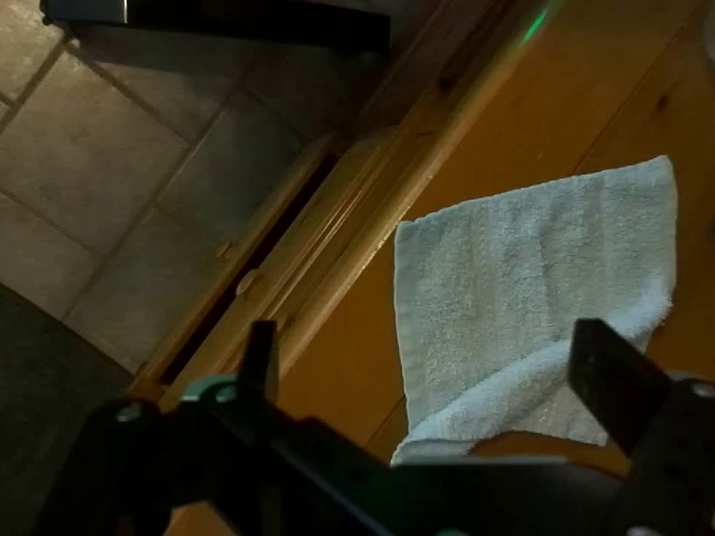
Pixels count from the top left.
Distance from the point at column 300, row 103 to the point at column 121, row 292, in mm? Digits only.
556
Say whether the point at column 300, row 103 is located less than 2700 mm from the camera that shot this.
yep
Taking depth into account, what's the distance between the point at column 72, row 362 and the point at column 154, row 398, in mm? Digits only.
381
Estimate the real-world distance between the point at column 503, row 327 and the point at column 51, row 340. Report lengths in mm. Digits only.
1046
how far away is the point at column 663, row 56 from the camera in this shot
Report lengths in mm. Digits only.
400
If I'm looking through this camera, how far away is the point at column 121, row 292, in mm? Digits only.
1135
